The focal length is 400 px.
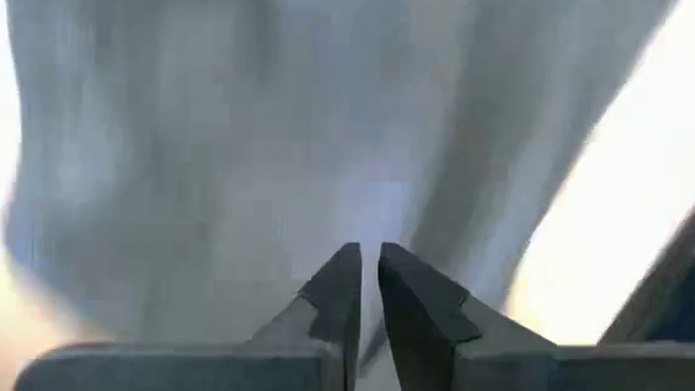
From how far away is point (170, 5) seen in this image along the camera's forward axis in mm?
138

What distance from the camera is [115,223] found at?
0.561 feet

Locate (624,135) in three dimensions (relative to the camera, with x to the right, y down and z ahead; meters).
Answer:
(0.168, -0.036, 0.246)

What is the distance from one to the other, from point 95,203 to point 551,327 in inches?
9.45

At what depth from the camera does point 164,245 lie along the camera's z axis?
176 mm

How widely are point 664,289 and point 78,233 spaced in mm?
319

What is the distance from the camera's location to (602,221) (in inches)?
9.38

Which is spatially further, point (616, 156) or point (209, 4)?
point (616, 156)

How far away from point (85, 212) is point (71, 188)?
0.037 ft

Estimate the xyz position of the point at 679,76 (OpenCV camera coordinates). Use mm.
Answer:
(212, -76, 259)

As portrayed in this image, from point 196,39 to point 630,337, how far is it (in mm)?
275

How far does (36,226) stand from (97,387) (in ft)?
0.565

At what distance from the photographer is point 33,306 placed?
167mm

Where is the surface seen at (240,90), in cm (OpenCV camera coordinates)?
(-3.9, -3.8, 14.2)

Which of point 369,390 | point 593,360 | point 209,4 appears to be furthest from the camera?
point 369,390

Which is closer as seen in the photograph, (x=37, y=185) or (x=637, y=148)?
(x=37, y=185)

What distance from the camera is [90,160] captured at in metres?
0.164

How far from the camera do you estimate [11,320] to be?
6.49 inches

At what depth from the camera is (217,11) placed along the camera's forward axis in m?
0.137

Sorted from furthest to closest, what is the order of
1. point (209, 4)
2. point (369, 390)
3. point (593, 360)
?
point (369, 390), point (209, 4), point (593, 360)

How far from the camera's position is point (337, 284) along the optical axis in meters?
0.078

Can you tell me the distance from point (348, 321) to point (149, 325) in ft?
0.479

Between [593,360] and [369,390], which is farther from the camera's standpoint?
[369,390]
